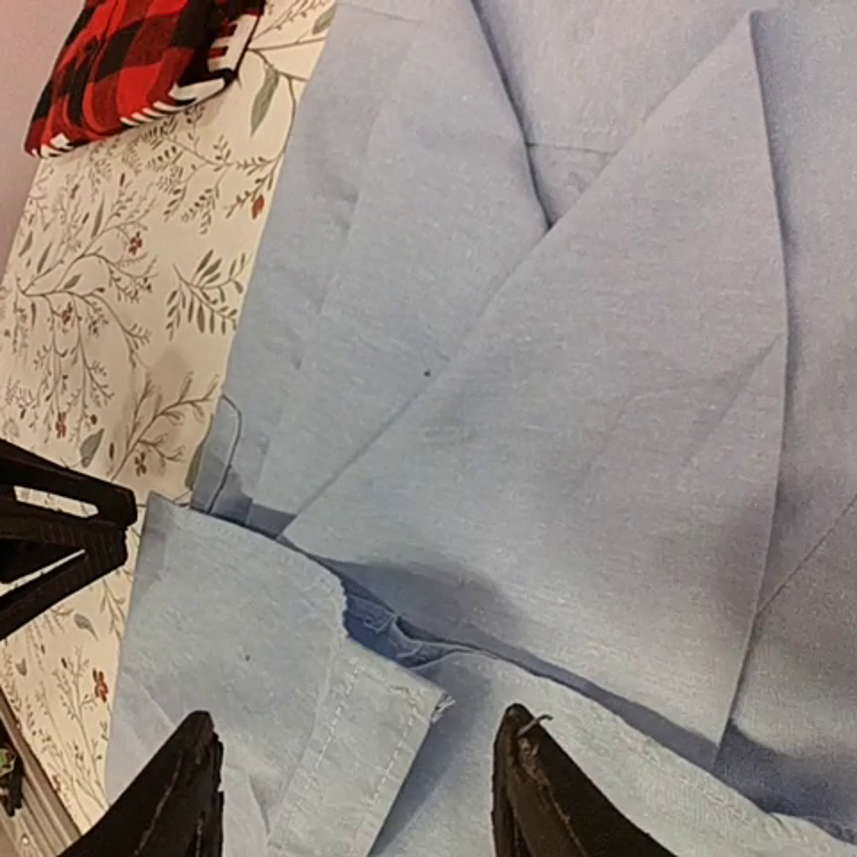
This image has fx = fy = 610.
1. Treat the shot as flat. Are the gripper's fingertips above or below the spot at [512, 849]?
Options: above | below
above
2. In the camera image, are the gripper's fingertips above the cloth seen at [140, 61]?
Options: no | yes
no
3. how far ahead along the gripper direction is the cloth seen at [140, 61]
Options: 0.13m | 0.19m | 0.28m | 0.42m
0.28m
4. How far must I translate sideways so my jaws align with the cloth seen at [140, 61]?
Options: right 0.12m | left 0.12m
left 0.12m
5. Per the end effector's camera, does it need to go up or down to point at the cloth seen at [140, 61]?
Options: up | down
up
